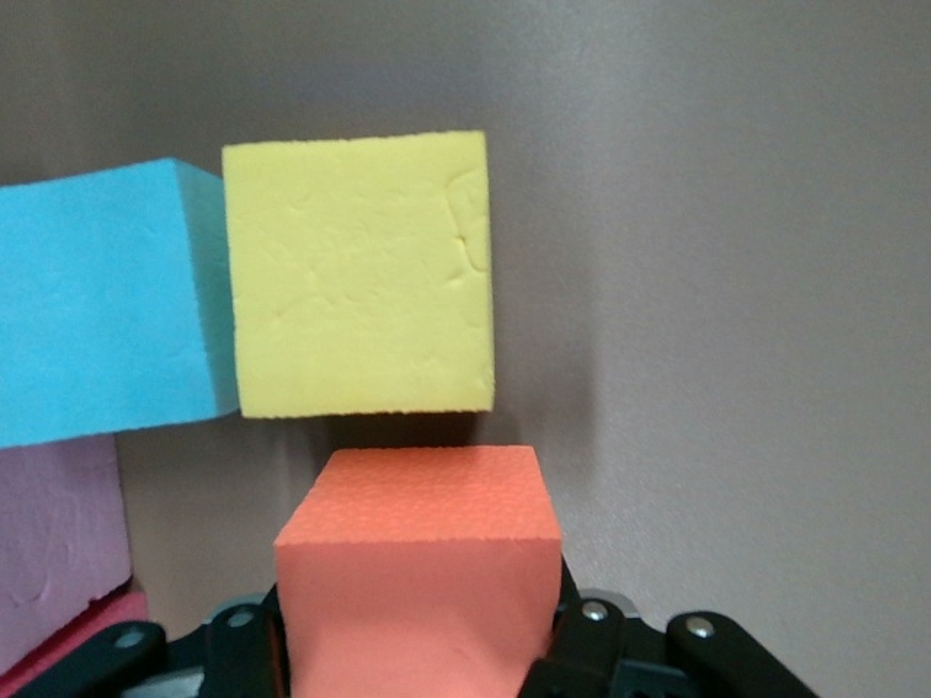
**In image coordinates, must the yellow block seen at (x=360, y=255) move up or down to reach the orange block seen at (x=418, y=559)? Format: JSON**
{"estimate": "down"}

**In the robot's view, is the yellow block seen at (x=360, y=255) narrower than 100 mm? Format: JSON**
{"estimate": true}

